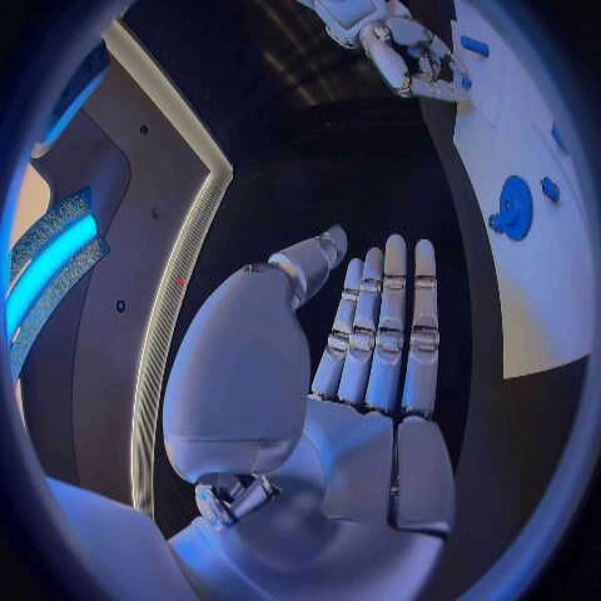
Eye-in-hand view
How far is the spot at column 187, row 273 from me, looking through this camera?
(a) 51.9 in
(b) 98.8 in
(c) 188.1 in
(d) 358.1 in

(a) 51.9 in

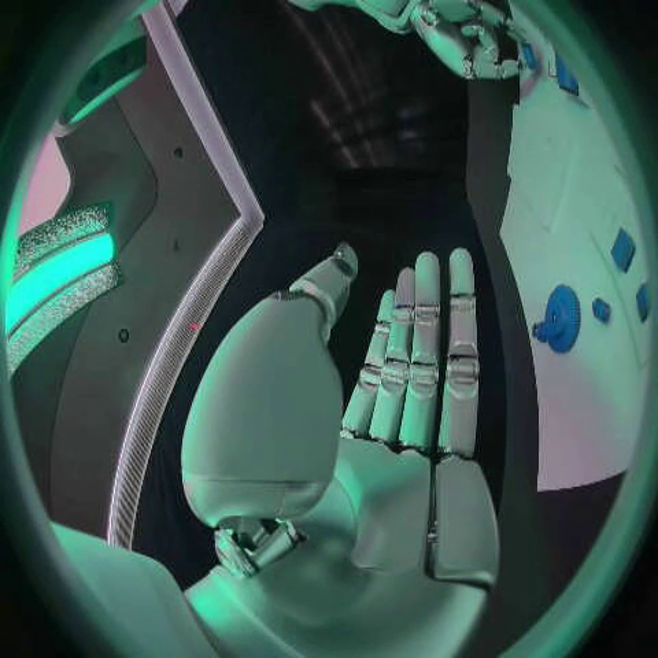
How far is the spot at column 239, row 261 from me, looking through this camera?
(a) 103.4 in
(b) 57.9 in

(b) 57.9 in

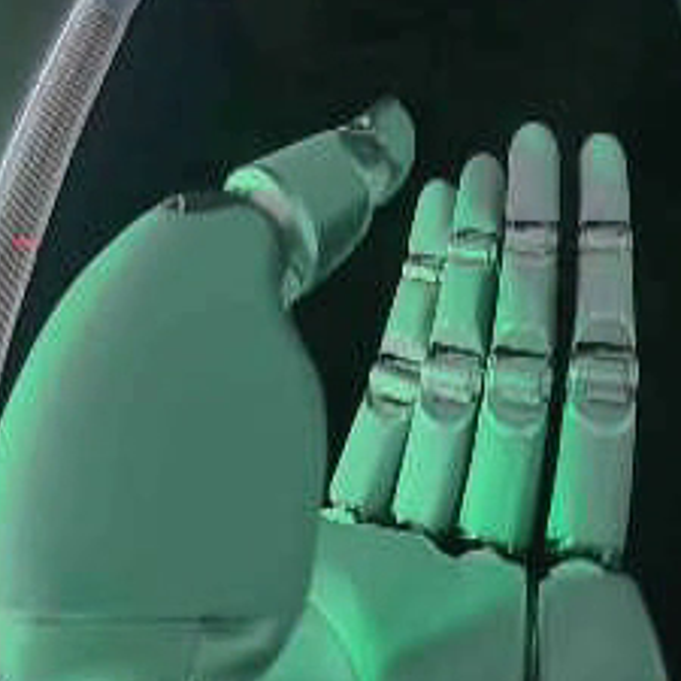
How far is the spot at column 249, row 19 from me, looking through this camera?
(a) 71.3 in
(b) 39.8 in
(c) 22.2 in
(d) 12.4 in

(b) 39.8 in

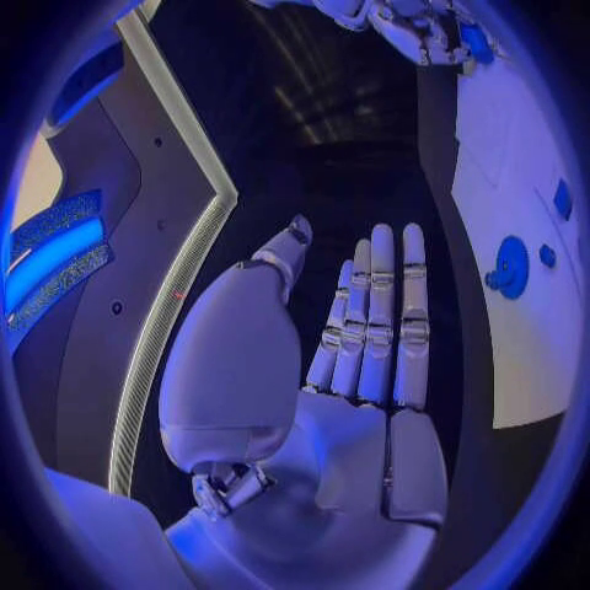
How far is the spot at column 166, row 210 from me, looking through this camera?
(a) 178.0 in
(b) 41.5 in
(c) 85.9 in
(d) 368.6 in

(b) 41.5 in

